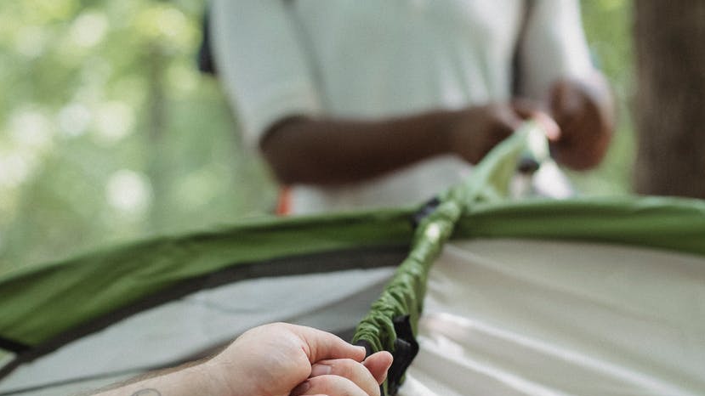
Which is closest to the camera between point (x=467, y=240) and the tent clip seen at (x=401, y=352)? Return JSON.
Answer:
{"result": "tent clip seen at (x=401, y=352)"}
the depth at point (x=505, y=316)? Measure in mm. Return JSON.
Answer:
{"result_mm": 724}
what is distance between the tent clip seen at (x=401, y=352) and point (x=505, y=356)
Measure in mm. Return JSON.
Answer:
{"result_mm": 147}
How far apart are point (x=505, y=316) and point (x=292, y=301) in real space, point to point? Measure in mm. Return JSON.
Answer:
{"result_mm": 167}
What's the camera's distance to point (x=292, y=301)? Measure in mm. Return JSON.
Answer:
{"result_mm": 748}
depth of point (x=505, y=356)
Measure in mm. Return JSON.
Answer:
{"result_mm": 675}
